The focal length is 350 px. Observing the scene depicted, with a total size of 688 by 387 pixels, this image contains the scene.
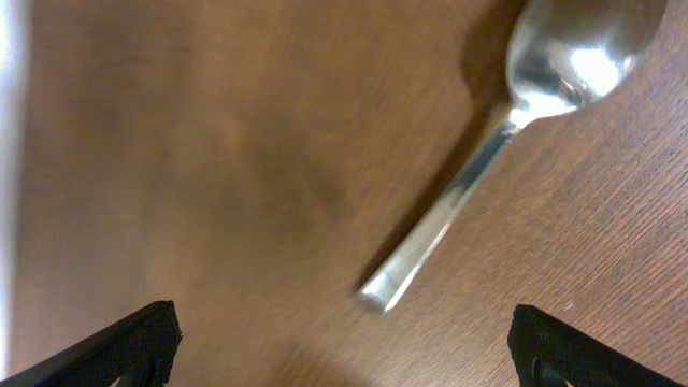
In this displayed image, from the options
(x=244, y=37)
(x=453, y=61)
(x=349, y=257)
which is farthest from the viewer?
(x=349, y=257)

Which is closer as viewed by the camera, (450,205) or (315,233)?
(450,205)

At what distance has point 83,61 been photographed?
0.195m

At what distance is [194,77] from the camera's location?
0.179m

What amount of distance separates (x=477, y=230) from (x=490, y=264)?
0.063ft

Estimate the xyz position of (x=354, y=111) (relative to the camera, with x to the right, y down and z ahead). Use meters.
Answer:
(0.006, -0.038, 0.162)

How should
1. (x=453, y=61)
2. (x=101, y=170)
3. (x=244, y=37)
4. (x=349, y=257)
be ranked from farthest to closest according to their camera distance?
(x=101, y=170), (x=349, y=257), (x=244, y=37), (x=453, y=61)

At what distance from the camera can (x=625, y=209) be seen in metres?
0.145

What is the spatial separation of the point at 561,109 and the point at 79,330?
358 millimetres

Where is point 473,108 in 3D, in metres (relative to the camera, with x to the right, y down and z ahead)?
(0.056, -0.036, 0.148)

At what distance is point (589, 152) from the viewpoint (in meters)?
0.142

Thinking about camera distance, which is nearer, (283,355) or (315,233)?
(315,233)

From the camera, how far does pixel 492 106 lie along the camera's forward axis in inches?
5.75

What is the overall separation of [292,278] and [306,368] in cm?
6.6

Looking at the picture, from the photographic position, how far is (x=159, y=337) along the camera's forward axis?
86 millimetres

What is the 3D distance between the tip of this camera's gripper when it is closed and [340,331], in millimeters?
121

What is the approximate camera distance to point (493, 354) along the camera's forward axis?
0.602ft

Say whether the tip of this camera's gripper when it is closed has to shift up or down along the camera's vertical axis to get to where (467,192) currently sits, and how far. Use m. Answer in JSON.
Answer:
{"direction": "up", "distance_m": 0.034}

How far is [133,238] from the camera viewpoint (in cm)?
22.8

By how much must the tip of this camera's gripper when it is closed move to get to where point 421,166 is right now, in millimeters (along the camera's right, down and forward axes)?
(38, -47, 67)

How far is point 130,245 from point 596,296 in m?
0.268

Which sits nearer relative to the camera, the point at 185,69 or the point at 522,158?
the point at 522,158

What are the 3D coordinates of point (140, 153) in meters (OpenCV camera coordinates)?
(-0.118, -0.023, 0.204)

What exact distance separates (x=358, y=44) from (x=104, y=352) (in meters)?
0.139

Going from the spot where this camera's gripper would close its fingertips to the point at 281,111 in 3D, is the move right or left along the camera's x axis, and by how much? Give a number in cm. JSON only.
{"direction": "left", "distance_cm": 2.9}

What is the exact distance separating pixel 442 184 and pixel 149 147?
0.164m

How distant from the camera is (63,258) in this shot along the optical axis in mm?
254
